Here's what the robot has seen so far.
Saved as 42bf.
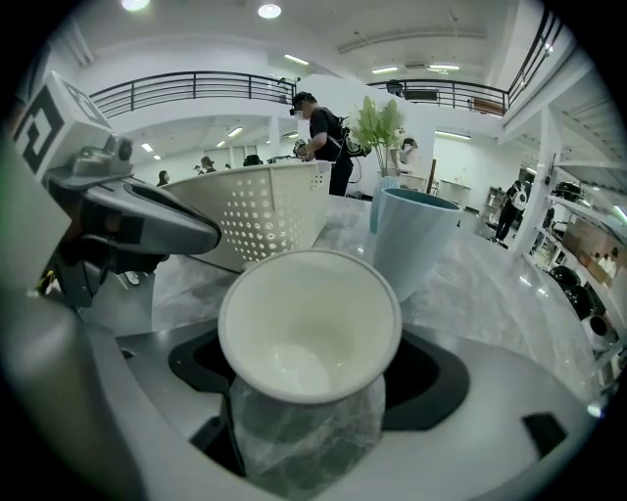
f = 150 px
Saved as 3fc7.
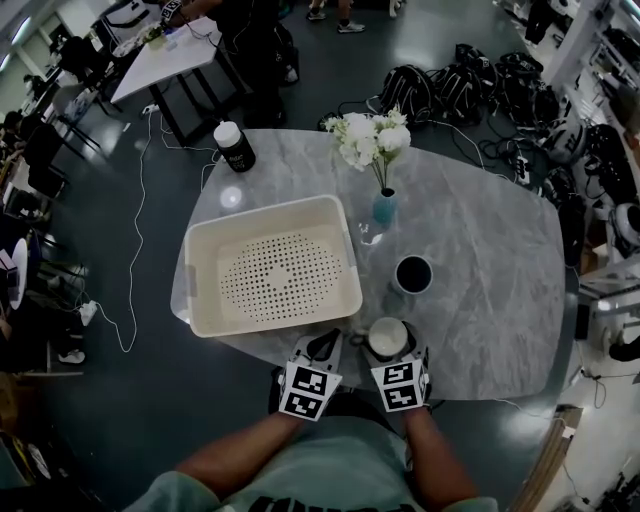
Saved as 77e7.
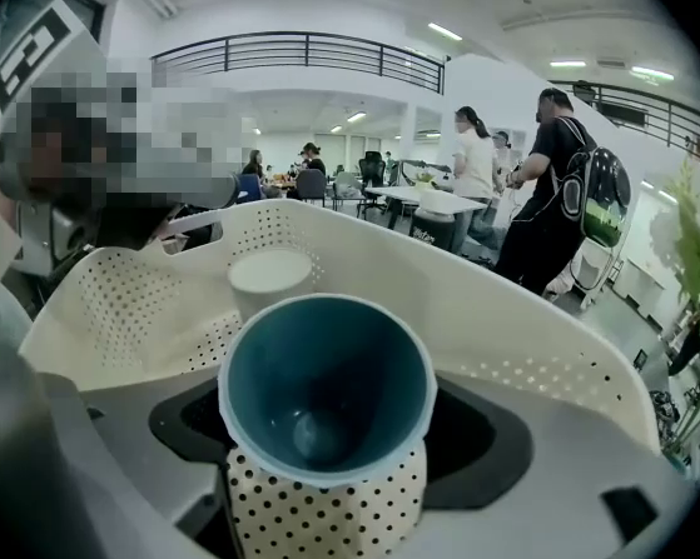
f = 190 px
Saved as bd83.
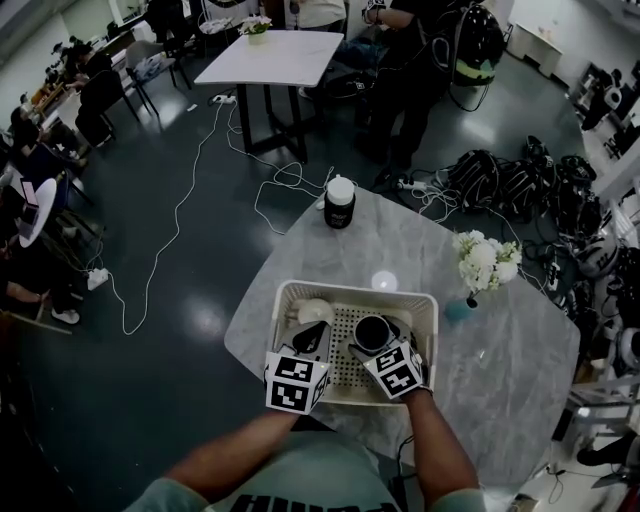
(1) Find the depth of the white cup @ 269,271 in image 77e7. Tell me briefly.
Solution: Close to 6.4in.
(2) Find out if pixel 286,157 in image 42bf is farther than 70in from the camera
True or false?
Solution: true
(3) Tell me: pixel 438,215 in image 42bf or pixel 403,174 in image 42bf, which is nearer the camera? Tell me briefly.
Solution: The nearer one is pixel 438,215 in image 42bf.
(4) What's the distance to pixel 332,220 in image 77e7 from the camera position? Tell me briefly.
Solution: Close to 7.0in.
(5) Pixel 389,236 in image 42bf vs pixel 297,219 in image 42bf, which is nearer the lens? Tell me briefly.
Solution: It's pixel 389,236 in image 42bf.
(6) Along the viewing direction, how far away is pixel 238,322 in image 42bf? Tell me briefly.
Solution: It's roughly 2.8in from the lens.
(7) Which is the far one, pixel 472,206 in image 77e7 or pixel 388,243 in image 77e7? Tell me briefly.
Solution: Pixel 472,206 in image 77e7 is farther.
